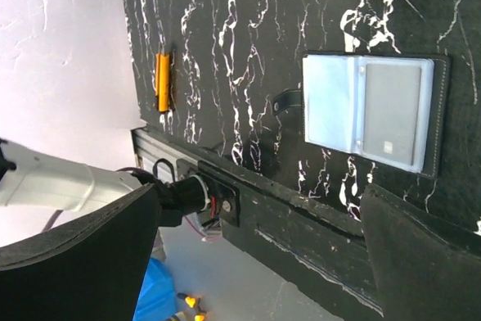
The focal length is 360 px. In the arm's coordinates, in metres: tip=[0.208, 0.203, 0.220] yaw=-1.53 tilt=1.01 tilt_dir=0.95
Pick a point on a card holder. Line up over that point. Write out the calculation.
Card holder: pixel (439, 115)
Going straight down, the gripper lands at: (468, 115)
Offset right in the picture ≈ -0.019 m
Offset up in the picture ≈ -0.003 m
Picture right, in the arm's axes = (cos(yaw), sin(yaw)) = (cos(-1.53), sin(-1.53)) = (0.041, -0.999)
Picture up, in the arm's axes = (-sin(yaw), cos(yaw)) = (0.999, 0.041)
Move = offset right · picture right + offset up · picture up = -0.019 · (0.041, -0.999) + (-0.003) · (0.999, 0.041) = (-0.004, 0.019) m
Target = tip + move = (0.208, 0.203) + (-0.004, 0.019) = (0.204, 0.222) m
Distance to move = √((-0.004)² + 0.019²) = 0.019 m
Lined up already (within 0.02 m)? 0.019 < 0.02, so yes
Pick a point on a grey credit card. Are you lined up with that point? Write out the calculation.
Grey credit card: pixel (395, 112)
Going straight down, the gripper lands at: (468, 115)
Offset right in the picture ≈ -0.054 m
Offset up in the picture ≈ -0.006 m
Picture right, in the arm's axes = (cos(yaw), sin(yaw)) = (cos(-1.53), sin(-1.53)) = (0.041, -0.999)
Picture up, in the arm's axes = (-sin(yaw), cos(yaw)) = (0.999, 0.041)
Move = offset right · picture right + offset up · picture up = -0.054 · (0.041, -0.999) + (-0.006) · (0.999, 0.041) = (-0.008, 0.054) m
Target = tip + move = (0.208, 0.203) + (-0.008, 0.054) = (0.200, 0.257) m
Distance to move = √((-0.008)² + 0.054²) = 0.055 m
Lined up (within 0.02 m)? 0.055 ≥ 0.02, so no
